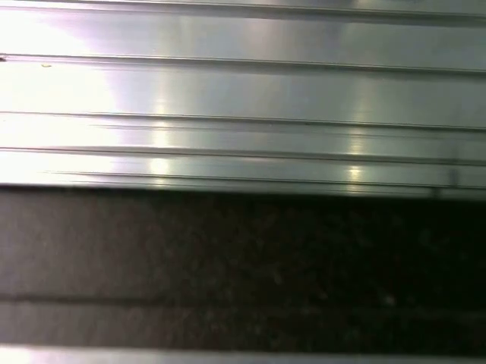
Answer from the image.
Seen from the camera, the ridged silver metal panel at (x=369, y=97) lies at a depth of 20.5 cm.
